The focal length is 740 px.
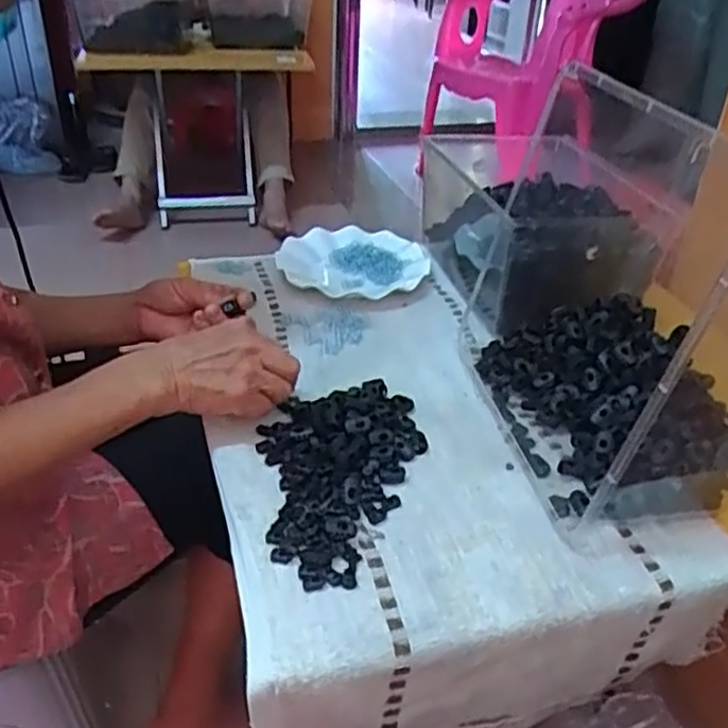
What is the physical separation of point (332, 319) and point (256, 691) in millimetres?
416

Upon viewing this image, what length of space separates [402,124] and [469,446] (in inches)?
86.60

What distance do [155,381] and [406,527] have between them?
218 millimetres

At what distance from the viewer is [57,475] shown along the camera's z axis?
0.645 metres

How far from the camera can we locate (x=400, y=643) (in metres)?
0.478

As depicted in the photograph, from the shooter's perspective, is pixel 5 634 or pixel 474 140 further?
pixel 474 140

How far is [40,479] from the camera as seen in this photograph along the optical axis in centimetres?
63.7

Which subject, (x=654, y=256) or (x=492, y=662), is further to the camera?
(x=654, y=256)

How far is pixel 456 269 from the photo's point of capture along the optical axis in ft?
2.905

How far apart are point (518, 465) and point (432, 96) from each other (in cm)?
167.4

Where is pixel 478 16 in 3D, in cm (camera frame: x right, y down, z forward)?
(33.8, -102.9, 220.6)

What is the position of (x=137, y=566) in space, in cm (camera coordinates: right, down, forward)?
(-20.2, 18.0, 66.4)

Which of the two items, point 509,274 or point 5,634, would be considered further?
point 509,274

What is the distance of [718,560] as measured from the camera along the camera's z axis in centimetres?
55.0

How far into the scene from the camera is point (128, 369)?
0.581 meters

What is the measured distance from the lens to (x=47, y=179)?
2028 mm

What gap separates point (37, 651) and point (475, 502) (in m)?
0.378

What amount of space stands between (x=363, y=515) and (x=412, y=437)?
0.097m

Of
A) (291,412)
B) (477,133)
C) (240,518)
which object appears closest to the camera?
(240,518)

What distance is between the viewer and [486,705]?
54.1cm

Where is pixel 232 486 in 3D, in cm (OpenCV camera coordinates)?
(-10.3, 9.6, 58.5)

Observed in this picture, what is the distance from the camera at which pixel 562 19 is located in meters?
1.905

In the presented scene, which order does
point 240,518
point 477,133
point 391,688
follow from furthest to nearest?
point 477,133 → point 240,518 → point 391,688
